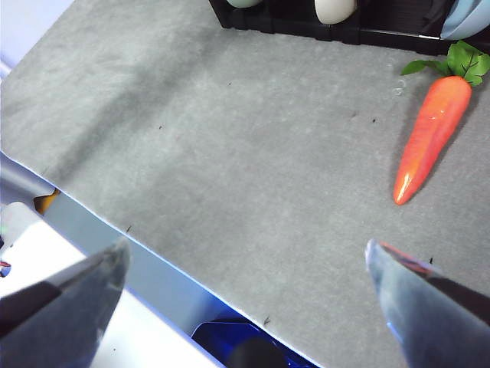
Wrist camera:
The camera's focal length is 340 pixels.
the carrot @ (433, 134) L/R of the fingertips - Right
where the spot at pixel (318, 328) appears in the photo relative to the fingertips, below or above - Below
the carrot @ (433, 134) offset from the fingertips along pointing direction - 211 mm
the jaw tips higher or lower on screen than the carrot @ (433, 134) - Lower
